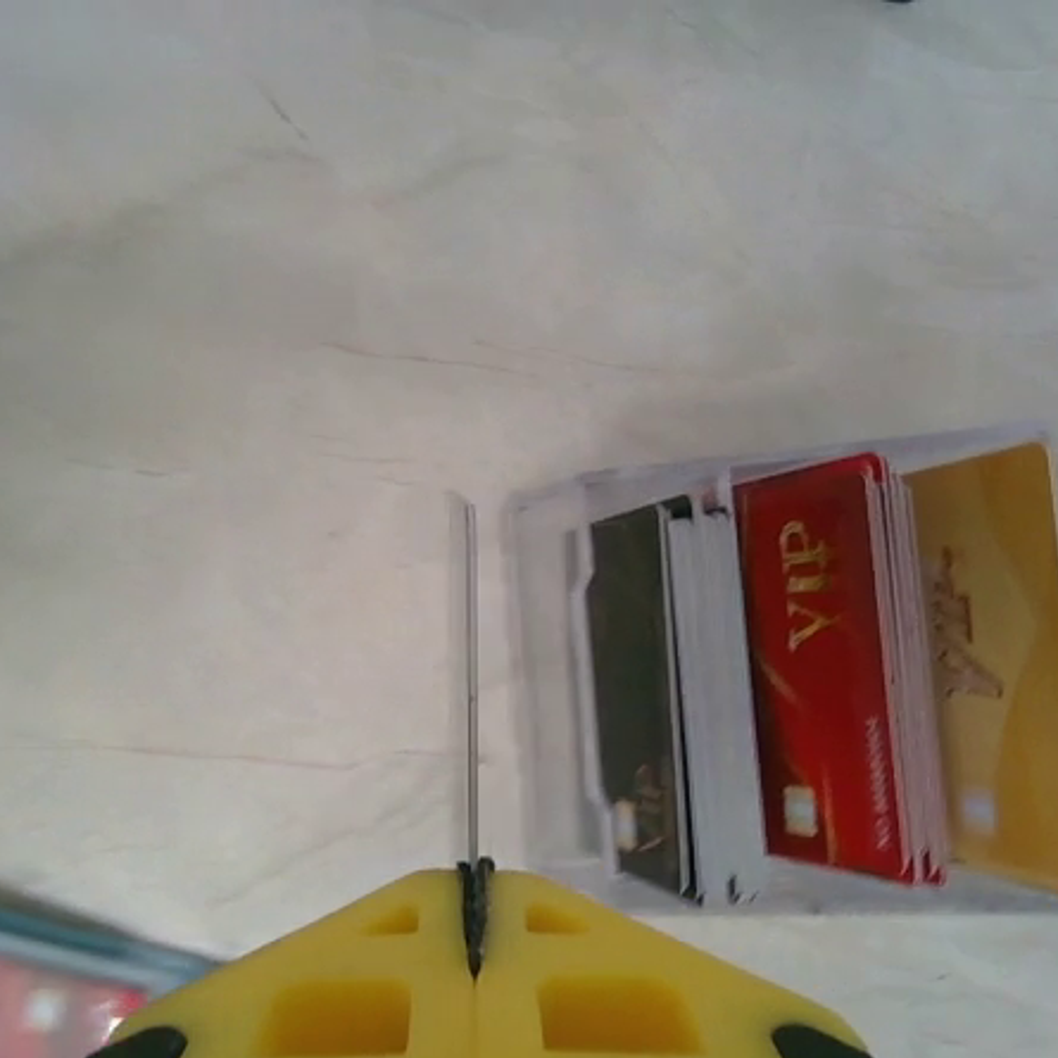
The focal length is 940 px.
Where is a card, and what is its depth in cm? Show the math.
Pixel: (833, 809)
Edge pixels: (809, 468), (835, 867)
Size in pixels = sqrt((835 - 809)**2 + (867 - 468)**2) = 400 px
Actual size ~ 8.8 cm
Depth = focal length * actual size / size in pixels = 940 * 8.8 / 400 = 20.7 cm
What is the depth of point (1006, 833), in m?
0.190
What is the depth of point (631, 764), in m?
0.217
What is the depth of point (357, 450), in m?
0.270
